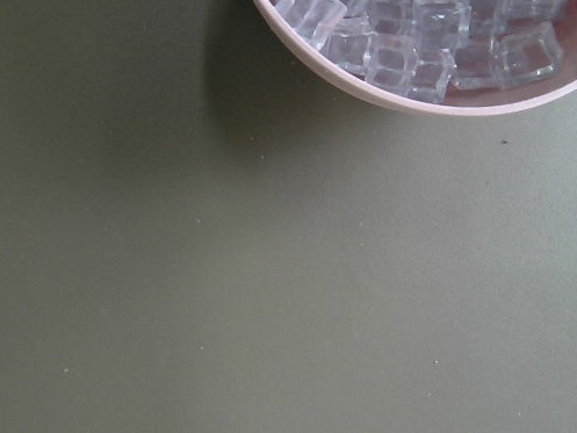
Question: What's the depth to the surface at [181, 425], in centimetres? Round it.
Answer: 29 centimetres

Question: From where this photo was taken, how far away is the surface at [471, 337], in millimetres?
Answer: 309 millimetres

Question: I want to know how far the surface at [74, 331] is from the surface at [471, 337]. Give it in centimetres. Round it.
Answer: 22 centimetres

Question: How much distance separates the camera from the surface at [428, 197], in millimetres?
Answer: 306 millimetres

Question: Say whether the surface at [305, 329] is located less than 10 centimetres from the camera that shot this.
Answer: No

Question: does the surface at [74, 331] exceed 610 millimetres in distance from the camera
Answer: No

